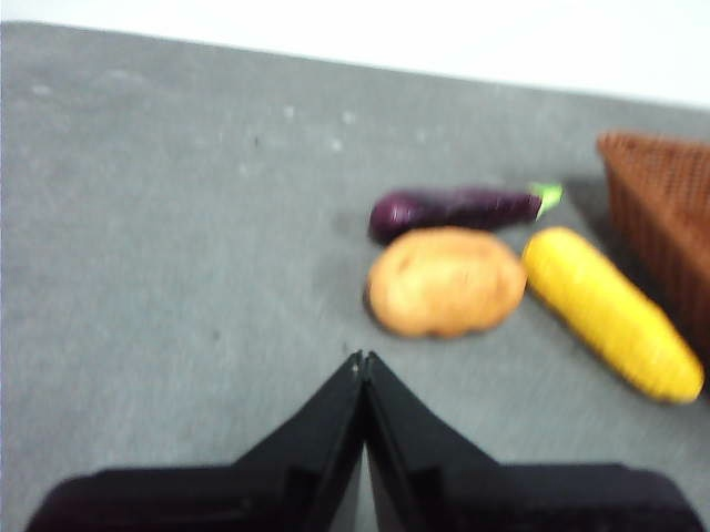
<question>In this picture, the potato is left of the gripper or right?</question>
<answer>The potato? right.</answer>
<question>How far ahead along the tool axis is the potato from the TCP? Give it in cm.</question>
<answer>The potato is 13.8 centimetres ahead.</answer>
